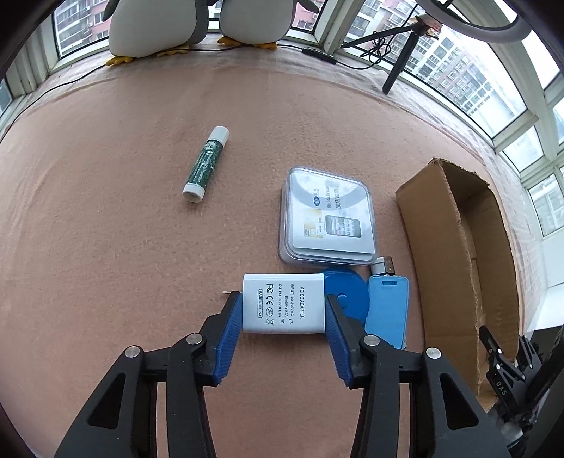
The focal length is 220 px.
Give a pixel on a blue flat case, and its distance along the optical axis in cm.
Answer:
(386,307), 14.7 cm

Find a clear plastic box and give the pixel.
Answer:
(328,217)

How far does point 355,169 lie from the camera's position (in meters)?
0.20

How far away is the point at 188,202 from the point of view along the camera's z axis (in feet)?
0.49

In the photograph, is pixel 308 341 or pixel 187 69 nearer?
pixel 308 341

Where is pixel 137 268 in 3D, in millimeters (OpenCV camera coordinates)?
(-101, 19, 124)

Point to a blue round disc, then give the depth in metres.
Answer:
(347, 292), 0.143 metres

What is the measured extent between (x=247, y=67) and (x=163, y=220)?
0.809ft

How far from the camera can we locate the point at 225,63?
224 millimetres

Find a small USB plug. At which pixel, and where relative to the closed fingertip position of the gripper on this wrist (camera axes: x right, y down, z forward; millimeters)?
(384, 266), offset (83, -13, 32)

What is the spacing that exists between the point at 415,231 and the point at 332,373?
145mm

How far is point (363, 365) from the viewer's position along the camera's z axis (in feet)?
0.21

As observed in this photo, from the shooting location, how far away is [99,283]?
112mm

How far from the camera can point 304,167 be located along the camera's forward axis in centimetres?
15.5

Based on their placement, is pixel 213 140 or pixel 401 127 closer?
pixel 213 140

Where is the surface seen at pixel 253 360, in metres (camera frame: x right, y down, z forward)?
(-0.019, 0.079, 0.126)

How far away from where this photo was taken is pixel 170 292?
0.414 ft

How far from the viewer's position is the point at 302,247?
0.14 metres

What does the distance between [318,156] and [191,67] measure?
22.6cm

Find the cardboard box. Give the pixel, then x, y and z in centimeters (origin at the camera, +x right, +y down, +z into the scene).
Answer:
[441,247], at (13.2, 0.6, 14.7)

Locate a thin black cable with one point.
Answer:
(85, 75)

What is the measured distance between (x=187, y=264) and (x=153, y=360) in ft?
0.26

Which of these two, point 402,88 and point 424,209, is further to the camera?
point 402,88
